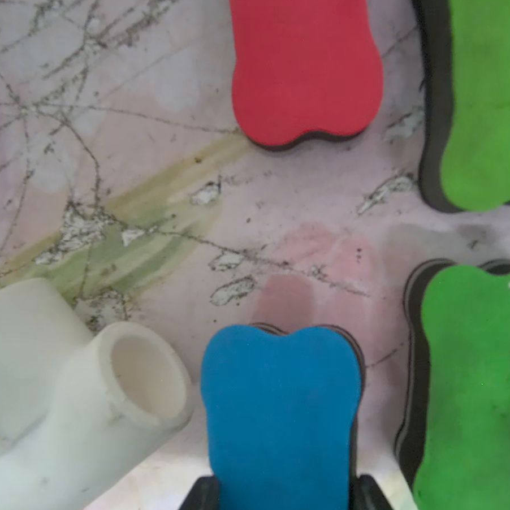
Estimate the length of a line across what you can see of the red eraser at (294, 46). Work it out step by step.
Real size ≈ 3.4 cm
Edge pixels: (235, 50), (373, 41)
Size in the image = sqrt((373 - 235)^2 + (50 - 41)^2) = 138 px
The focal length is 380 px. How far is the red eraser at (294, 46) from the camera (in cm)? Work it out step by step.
Depth = focal length * real size / size in the image = 380 * 3.4 / 138 = 9.4 cm
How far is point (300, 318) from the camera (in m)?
0.124
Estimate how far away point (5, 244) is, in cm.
12.7
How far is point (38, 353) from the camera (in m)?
0.096
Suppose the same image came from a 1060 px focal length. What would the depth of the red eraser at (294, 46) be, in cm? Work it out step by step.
Depth = focal length * real size / size in the image = 1060 * 3.4 / 138 = 26.1 cm
